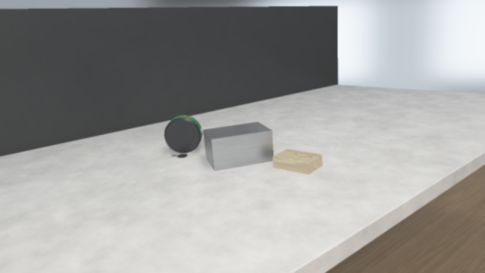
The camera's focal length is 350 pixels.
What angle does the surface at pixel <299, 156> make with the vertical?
86°
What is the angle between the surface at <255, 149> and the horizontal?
90°
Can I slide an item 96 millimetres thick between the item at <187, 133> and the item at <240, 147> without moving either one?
no
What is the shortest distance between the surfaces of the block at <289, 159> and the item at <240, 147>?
21 millimetres
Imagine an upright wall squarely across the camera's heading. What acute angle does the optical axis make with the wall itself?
75°
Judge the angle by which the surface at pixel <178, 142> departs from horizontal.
90°
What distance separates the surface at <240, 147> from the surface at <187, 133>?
165 millimetres
